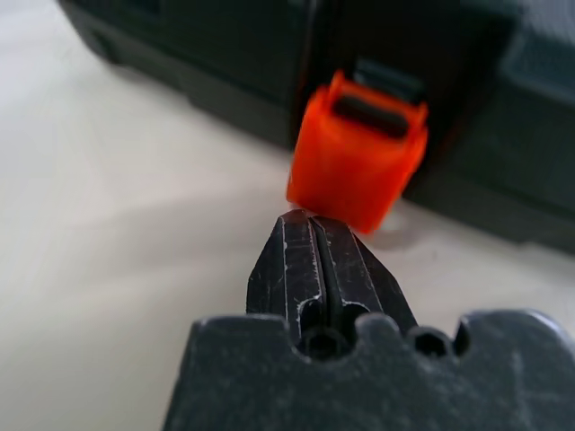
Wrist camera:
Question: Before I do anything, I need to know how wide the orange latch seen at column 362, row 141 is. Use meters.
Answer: 0.027 meters

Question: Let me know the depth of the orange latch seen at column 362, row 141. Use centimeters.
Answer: 7.8 centimeters

